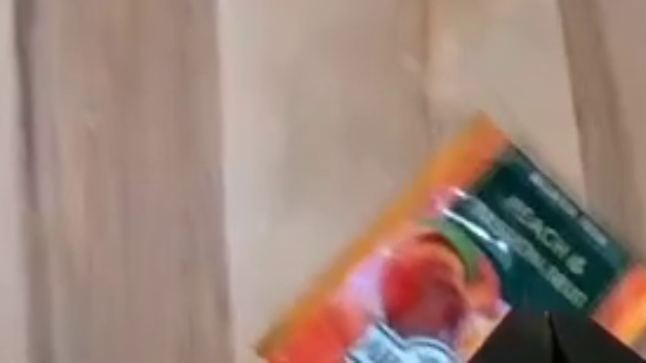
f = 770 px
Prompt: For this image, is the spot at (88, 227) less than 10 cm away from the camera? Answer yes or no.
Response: No.

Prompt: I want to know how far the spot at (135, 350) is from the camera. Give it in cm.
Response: Looks like 16.9 cm.

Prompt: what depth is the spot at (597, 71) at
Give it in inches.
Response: About 7.6 in from the camera.

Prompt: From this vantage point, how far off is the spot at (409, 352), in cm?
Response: Depth: 16.8 cm.

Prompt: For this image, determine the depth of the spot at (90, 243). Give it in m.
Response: That's 0.174 m.

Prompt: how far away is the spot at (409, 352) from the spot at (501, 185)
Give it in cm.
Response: roughly 4.6 cm

